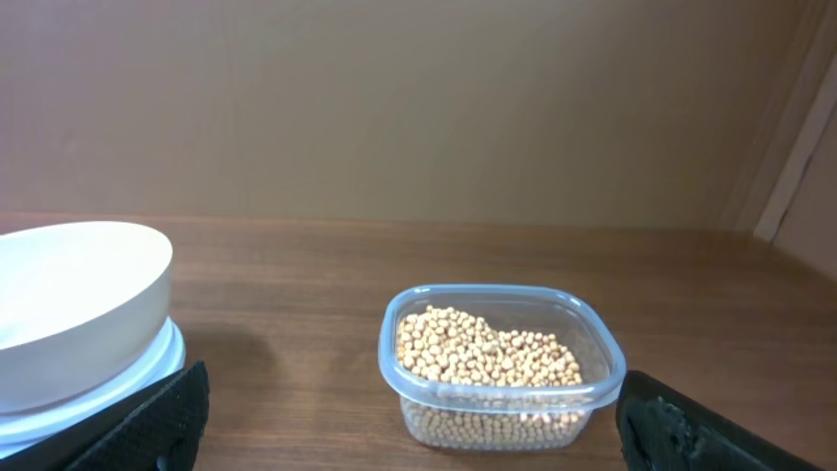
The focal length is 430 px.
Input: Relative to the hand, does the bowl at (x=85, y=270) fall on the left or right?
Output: left
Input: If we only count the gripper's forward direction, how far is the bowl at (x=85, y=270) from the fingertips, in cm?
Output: around 23.7cm
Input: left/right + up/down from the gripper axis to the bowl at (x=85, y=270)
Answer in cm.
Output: 28.0cm left and 10.3cm down
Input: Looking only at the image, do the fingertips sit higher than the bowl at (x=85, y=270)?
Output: no
